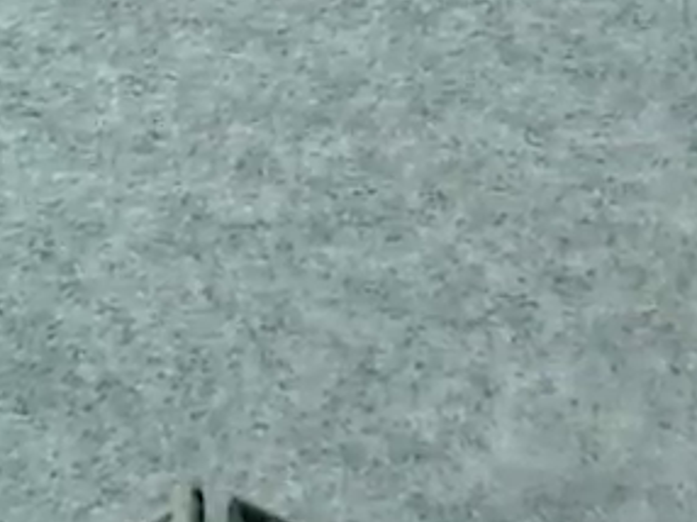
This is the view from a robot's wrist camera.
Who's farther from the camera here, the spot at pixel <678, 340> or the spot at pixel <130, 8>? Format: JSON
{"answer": "spot at pixel <130, 8>"}

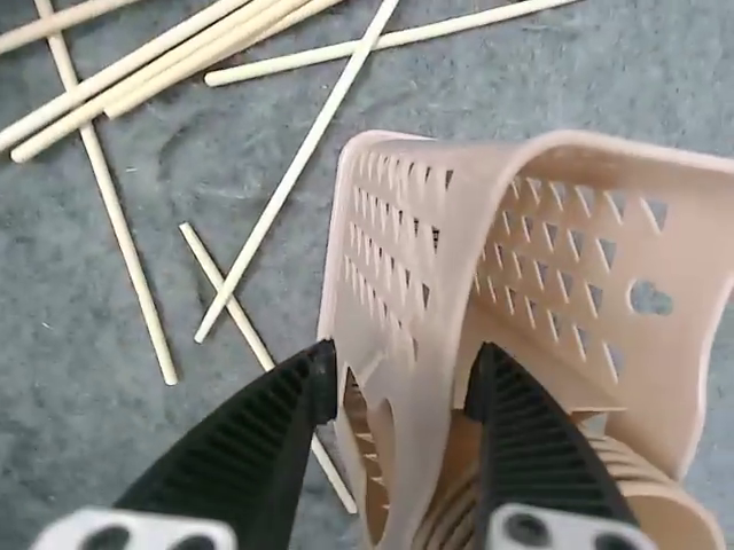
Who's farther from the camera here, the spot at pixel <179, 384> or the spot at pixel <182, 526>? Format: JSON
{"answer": "spot at pixel <179, 384>"}

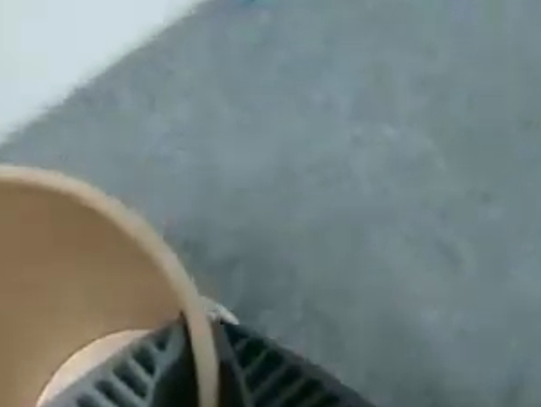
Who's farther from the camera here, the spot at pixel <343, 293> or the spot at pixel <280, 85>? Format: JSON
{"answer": "spot at pixel <280, 85>"}

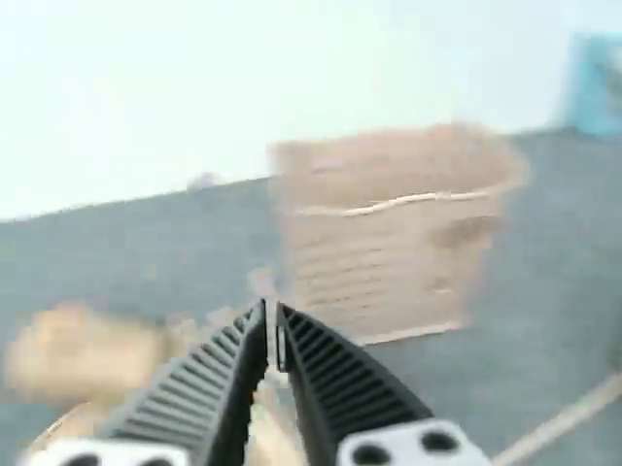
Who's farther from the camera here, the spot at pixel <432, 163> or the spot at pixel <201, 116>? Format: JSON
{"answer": "spot at pixel <201, 116>"}

